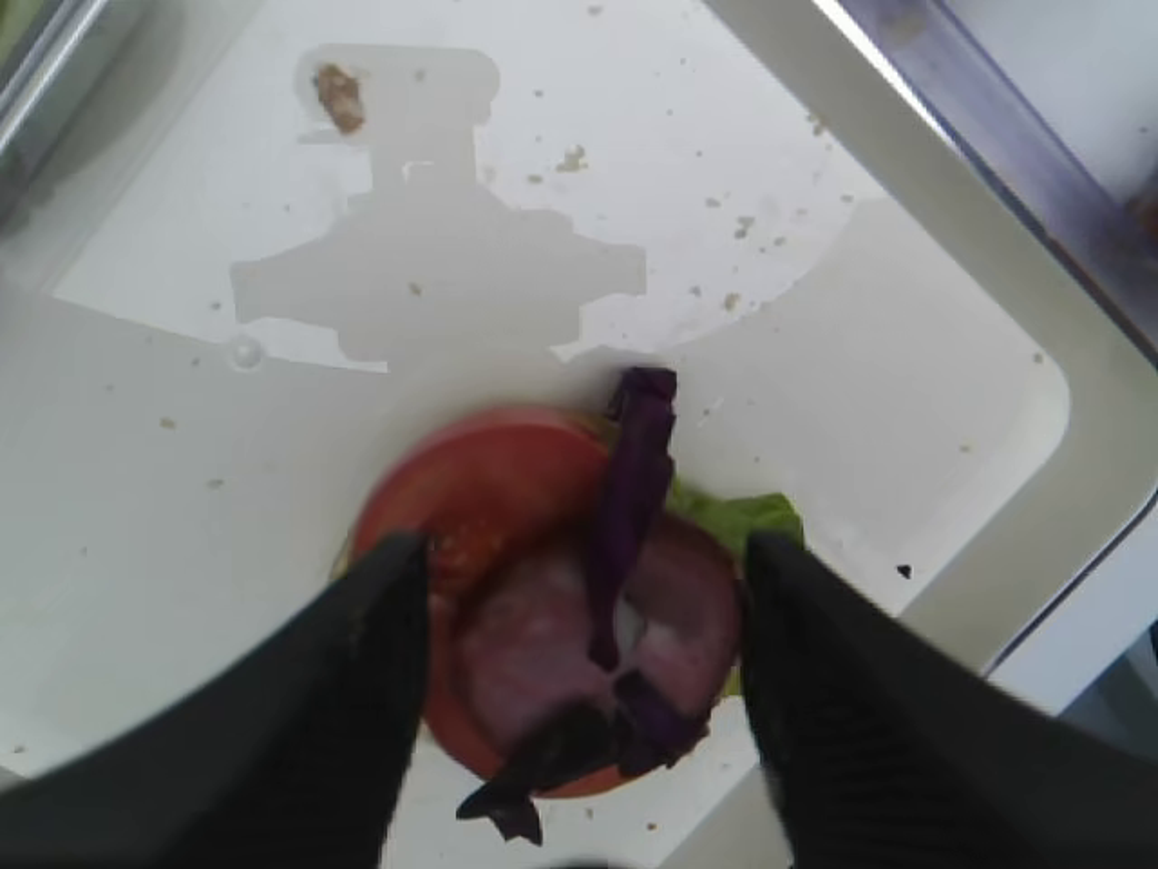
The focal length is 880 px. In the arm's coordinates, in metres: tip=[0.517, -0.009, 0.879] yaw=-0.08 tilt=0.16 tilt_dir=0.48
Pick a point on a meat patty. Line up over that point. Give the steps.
Meat patty: at (545, 634)
Going straight down, the gripper lands at: (545, 461)
Error right in the picture ≈ 0.000 m
Error up in the picture ≈ -0.033 m
Picture right, in the arm's axes = (cos(yaw), sin(yaw)) = (cos(-0.08), sin(-0.08)) = (0.997, -0.080)
Picture up, in the arm's axes = (-sin(yaw), cos(yaw)) = (0.080, 0.997)
Move = error right · picture right + error up · picture up = 0.000 · (0.997, -0.080) + (-0.033) · (0.080, 0.997) = (-0.003, -0.033) m
New position = tip + move = (0.517, -0.009) + (-0.003, -0.033) = (0.514, -0.042) m
Distance to move = √((-0.003)² + (-0.033)²) = 0.033 m
Lined up to begin with (within 0.02 m)? 0.033 ≥ 0.02, so no
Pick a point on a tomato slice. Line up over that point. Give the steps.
Tomato slice: at (473, 498)
Going straight down, the gripper lands at: (545, 461)
Error right in the picture ≈ -0.013 m
Error up in the picture ≈ -0.007 m
Picture right, in the arm's axes = (cos(yaw), sin(yaw)) = (cos(-0.08), sin(-0.08)) = (0.997, -0.080)
Picture up, in the arm's axes = (-sin(yaw), cos(yaw)) = (0.080, 0.997)
Move = error right · picture right + error up · picture up = -0.013 · (0.997, -0.080) + (-0.007) · (0.080, 0.997) = (-0.014, -0.006) m
New position = tip + move = (0.517, -0.009) + (-0.014, -0.006) = (0.503, -0.015) m
Distance to move = √((-0.014)² + (-0.006)²) = 0.015 m
Lined up to begin with (within 0.02 m)? 0.015 < 0.02, so yes
